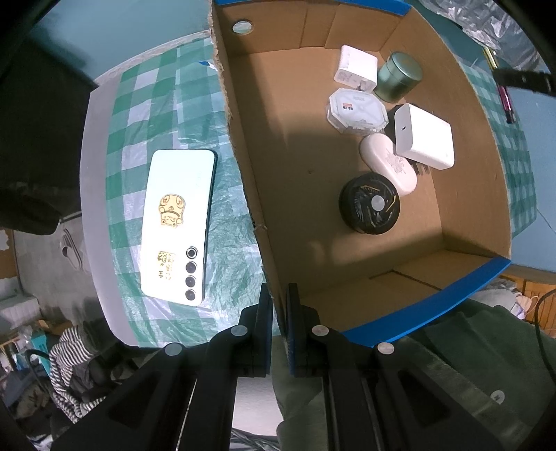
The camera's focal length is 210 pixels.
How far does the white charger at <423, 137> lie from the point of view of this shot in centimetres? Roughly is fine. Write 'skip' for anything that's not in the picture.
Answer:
14 centimeters or so.
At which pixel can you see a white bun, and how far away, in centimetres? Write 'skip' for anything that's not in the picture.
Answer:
skip
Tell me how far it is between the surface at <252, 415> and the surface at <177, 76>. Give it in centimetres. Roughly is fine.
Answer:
About 75 centimeters, straight-line.
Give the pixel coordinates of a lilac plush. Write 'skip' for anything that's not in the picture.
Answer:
skip
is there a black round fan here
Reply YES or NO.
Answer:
YES
